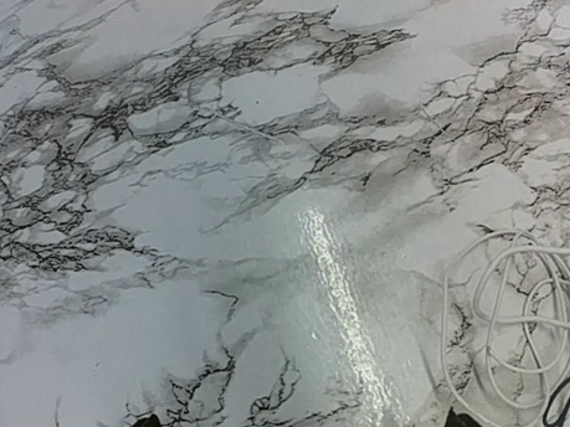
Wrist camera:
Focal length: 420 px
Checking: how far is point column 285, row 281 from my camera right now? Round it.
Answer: 0.18 m
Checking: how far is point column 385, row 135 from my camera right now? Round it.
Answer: 0.21 m
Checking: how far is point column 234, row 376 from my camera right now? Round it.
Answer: 0.17 m
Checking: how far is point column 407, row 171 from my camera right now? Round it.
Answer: 0.20 m
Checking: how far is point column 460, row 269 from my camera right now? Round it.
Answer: 0.18 m
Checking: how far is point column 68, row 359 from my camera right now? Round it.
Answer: 0.18 m
